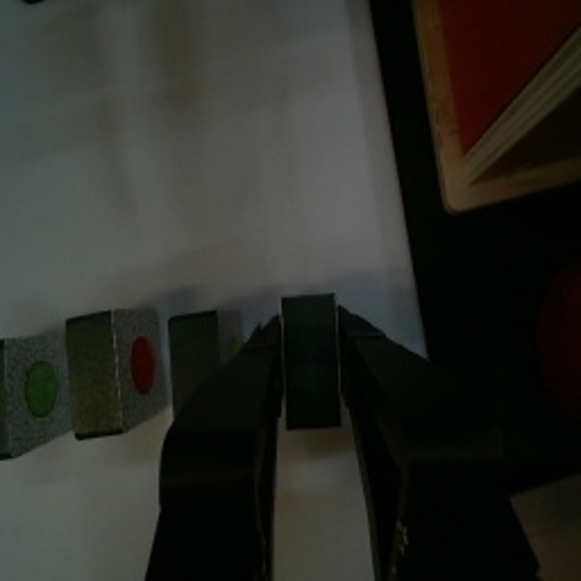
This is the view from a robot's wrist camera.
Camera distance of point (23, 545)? 17.7 cm
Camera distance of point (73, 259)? 18.0 cm
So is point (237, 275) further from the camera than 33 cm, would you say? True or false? False
